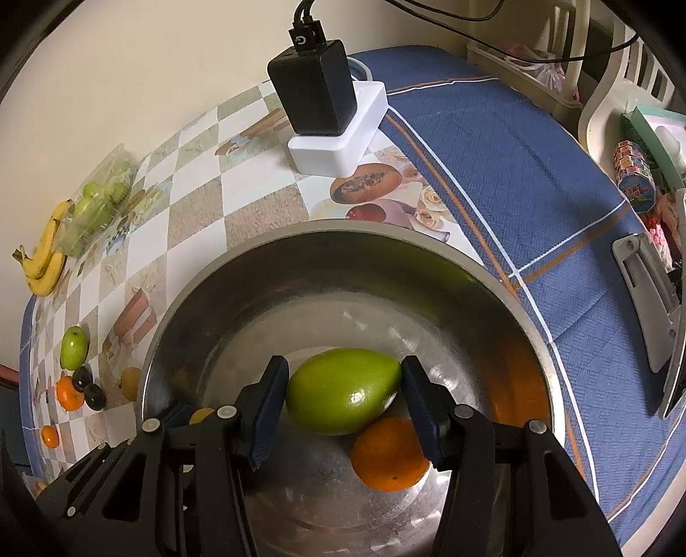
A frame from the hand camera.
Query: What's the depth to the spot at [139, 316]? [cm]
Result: It's about 18.1 centimetres away.
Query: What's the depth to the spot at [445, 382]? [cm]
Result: It's about 12.2 centimetres away.
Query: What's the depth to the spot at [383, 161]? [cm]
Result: It's about 18.1 centimetres away.
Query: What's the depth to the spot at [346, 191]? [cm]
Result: It's about 17.8 centimetres away.
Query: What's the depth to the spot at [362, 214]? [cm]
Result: It's about 16.7 centimetres away.
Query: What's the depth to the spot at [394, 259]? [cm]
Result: It's about 12.8 centimetres away.
